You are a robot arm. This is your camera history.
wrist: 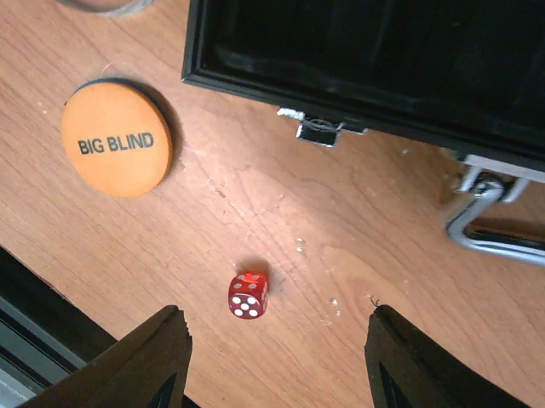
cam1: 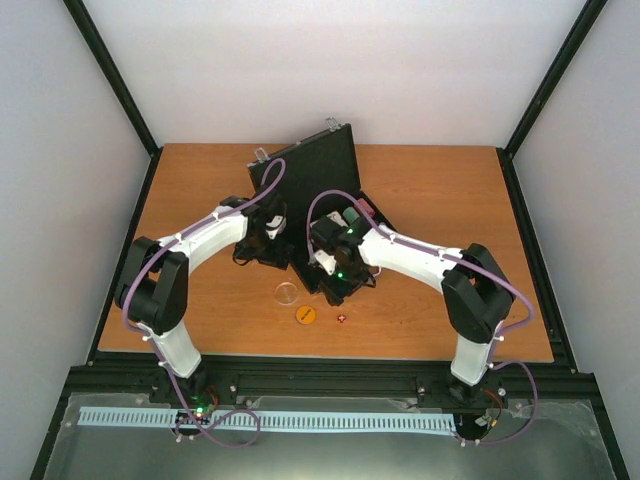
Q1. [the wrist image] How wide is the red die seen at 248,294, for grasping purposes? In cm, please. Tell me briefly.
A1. Approximately 1.8 cm.

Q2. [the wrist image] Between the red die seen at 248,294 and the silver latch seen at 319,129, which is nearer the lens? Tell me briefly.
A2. The silver latch, it seems.

